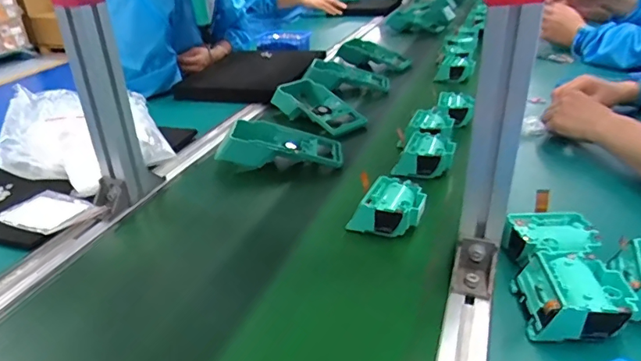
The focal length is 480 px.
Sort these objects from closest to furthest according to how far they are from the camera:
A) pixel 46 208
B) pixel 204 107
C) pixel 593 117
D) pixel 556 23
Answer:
pixel 46 208, pixel 593 117, pixel 204 107, pixel 556 23

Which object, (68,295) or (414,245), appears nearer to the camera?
(414,245)

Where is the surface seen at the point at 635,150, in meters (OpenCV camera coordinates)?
(0.402, -0.039, 0.623)

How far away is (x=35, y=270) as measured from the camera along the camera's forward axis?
1.693 ft

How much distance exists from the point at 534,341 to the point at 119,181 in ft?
1.65

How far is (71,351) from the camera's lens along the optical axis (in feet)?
2.49

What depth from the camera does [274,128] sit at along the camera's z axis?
76.1cm

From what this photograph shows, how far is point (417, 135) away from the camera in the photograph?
2.350ft

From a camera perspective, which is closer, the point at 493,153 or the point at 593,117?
the point at 493,153

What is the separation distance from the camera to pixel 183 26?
44.15 inches

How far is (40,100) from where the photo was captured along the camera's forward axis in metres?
0.77

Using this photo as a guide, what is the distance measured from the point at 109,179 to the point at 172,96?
49.3cm

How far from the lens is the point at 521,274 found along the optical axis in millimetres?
444

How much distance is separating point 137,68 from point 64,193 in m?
0.47

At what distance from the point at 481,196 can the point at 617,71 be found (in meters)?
0.85

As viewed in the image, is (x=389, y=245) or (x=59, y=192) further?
(x=59, y=192)

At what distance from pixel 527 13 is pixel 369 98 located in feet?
2.31

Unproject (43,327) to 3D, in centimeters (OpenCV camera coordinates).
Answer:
(-43.8, 23.2, 73.8)

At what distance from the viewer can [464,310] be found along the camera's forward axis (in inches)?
17.22

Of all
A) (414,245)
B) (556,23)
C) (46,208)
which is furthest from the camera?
(556,23)

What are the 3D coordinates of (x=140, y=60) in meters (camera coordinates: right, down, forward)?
(-0.387, -0.258, 1.013)

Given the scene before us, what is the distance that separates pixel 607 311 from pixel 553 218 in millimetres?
131

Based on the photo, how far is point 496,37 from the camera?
1.261 feet
